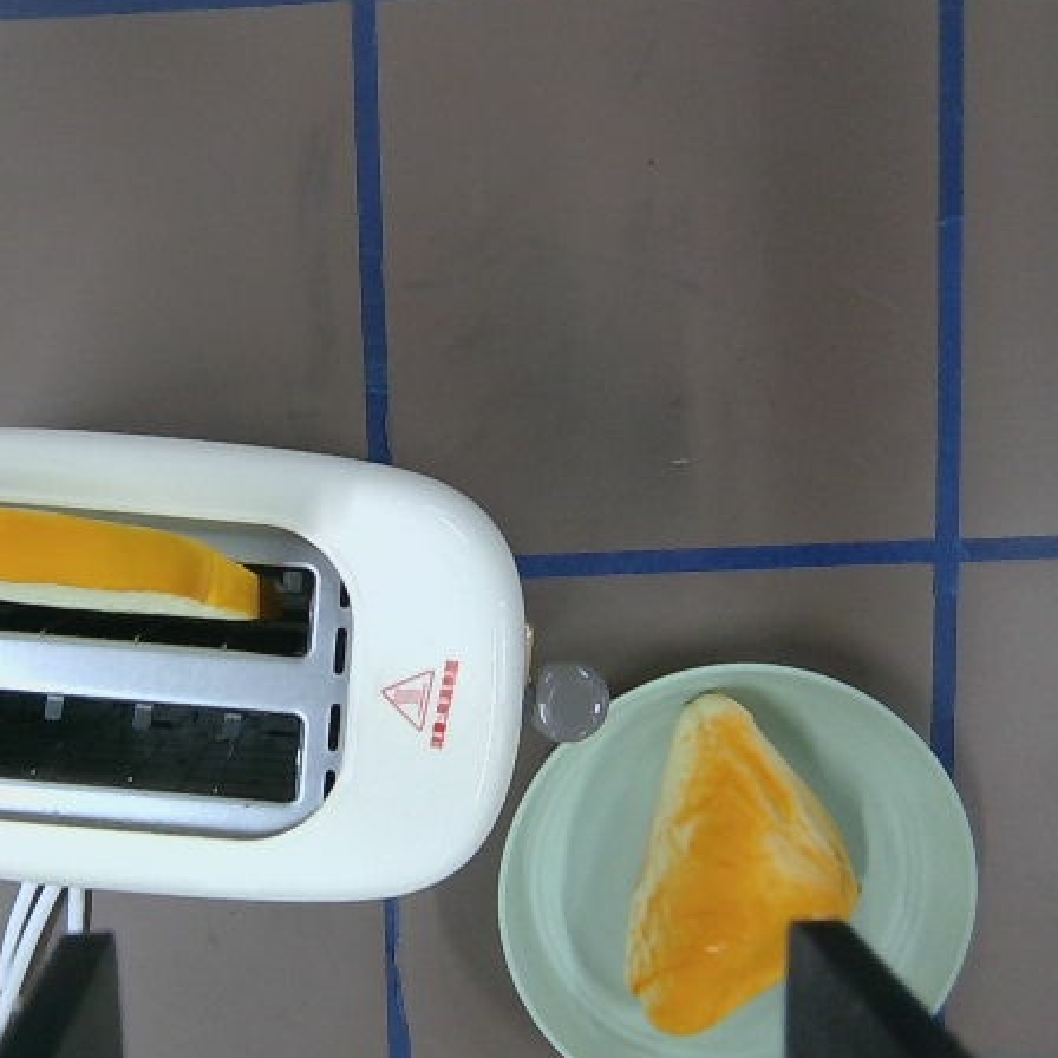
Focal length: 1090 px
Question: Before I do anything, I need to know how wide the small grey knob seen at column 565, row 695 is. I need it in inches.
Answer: 0.9 inches or so.

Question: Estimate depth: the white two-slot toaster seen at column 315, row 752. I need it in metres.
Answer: Roughly 0.308 metres.

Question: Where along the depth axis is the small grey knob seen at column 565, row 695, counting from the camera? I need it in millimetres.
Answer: About 319 millimetres from the camera.

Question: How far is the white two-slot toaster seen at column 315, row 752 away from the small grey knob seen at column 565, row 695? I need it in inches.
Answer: That's roughly 2.9 inches.

